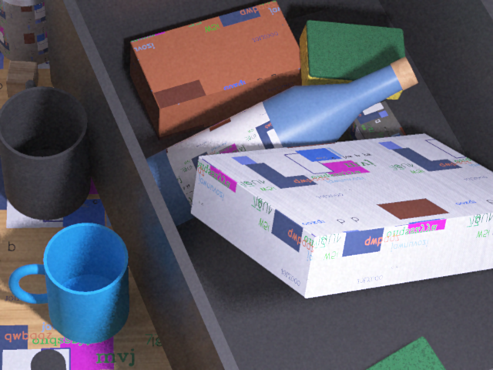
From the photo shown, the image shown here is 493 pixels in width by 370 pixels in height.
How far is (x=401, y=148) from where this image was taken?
1769mm

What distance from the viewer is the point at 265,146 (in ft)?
5.812

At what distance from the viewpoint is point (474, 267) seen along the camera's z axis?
1654 millimetres

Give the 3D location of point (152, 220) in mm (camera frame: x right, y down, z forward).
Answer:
(-87, 33, 1623)

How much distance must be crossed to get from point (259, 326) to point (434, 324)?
0.583ft

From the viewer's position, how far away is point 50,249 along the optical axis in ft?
5.640

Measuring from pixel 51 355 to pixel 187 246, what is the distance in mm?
361

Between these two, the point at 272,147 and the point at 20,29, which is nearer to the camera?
the point at 272,147

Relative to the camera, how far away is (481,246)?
1.647m

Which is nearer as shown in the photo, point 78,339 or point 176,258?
point 176,258

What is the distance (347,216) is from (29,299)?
366 millimetres

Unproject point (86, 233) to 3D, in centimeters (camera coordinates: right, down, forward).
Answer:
(-15.8, 4.8, 174.2)

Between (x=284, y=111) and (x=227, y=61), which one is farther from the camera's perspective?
(x=227, y=61)

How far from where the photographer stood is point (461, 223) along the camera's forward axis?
1.620 metres

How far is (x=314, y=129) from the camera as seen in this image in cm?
177.0

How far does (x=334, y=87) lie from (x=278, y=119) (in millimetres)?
69

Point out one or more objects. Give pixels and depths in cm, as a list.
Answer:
- sponge [347, 52]: 186.6 cm
- bottle [274, 129]: 177.1 cm

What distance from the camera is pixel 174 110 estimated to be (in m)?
1.865
